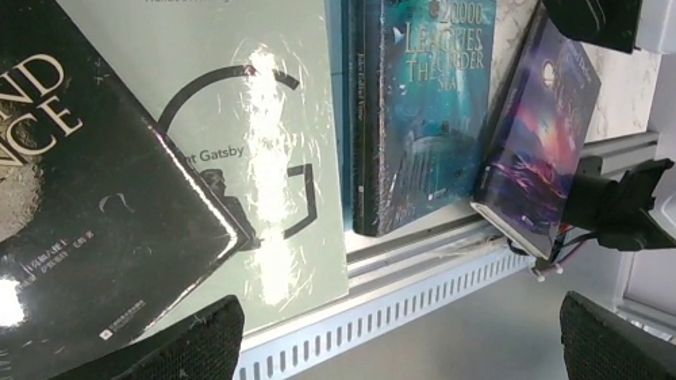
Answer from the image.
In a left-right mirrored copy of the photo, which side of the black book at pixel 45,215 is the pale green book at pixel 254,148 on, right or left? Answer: Left
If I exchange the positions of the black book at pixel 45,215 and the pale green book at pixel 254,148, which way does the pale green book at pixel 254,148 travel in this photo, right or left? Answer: Left
